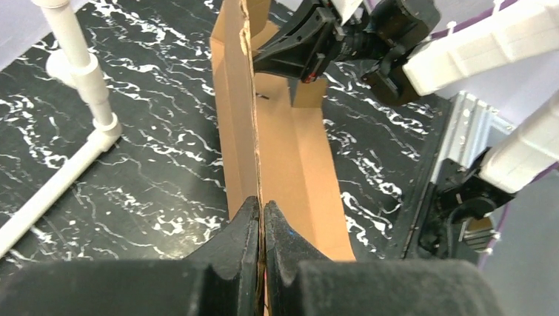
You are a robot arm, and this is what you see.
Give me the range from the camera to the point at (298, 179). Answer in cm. 46.6 cm
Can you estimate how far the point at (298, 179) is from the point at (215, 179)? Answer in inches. 5.7 in
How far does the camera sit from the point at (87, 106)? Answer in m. 0.516 m
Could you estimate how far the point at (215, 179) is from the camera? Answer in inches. 20.6 in
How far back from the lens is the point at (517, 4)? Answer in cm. 33.6 cm
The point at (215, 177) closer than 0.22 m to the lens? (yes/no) no
